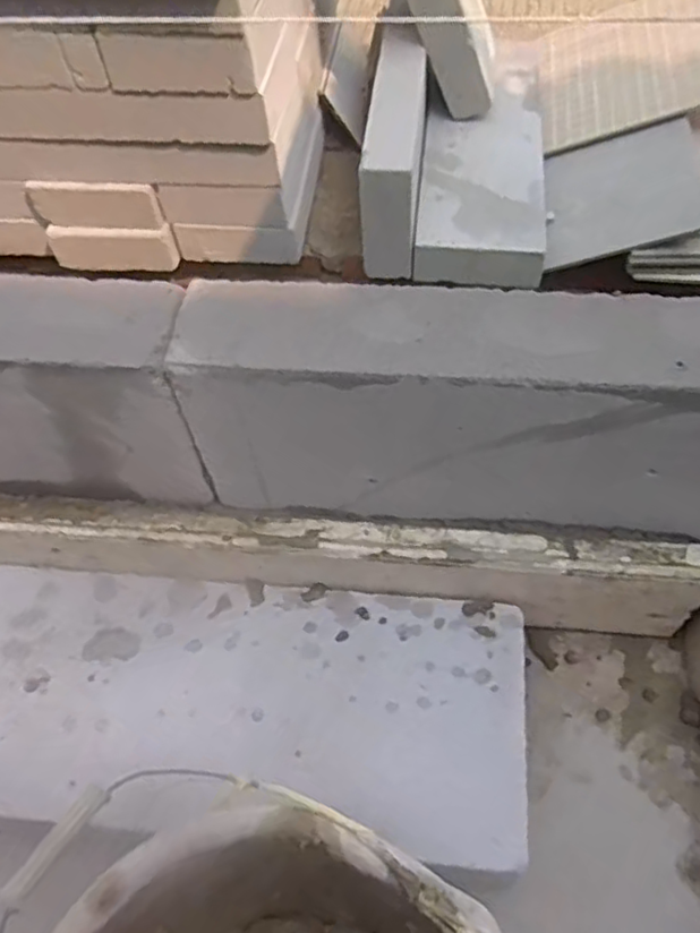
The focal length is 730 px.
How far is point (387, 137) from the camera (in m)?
1.104
